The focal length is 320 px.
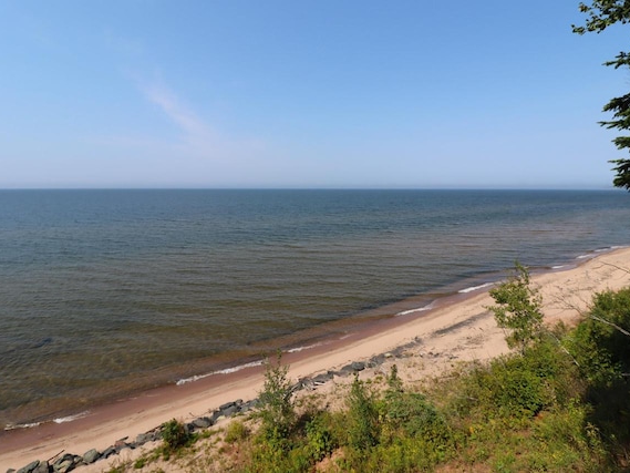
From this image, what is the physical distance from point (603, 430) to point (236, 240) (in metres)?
49.2

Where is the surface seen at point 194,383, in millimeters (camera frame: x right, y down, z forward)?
(-6160, 7569, 16716)

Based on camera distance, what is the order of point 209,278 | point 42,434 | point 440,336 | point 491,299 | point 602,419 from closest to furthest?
1. point 602,419
2. point 42,434
3. point 440,336
4. point 491,299
5. point 209,278

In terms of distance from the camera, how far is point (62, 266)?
120ft

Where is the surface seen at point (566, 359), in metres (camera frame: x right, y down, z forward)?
(8.38, 4.10, 10.42)

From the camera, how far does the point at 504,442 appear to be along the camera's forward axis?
322 inches

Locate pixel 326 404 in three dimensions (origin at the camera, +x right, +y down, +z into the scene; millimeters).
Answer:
(462, 6695, 12760)

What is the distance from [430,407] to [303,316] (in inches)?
578

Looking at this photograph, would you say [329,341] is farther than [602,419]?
Yes

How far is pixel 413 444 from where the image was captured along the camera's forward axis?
8.78 m

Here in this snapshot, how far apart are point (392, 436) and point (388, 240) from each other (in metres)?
43.4

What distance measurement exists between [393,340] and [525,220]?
7521 centimetres

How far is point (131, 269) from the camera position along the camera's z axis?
3564cm

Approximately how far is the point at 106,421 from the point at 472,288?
28.0 metres

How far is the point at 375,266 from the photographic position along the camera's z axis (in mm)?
36092

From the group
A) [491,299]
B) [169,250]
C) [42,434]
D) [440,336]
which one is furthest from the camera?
[169,250]

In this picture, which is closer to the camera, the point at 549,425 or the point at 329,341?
the point at 549,425

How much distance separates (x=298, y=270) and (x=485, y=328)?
19624 millimetres

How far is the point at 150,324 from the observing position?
75.0 ft

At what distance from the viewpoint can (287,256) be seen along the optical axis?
135 feet

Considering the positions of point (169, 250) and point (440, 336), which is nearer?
point (440, 336)

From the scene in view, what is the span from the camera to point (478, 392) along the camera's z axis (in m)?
10.4

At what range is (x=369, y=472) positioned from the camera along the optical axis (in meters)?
8.15
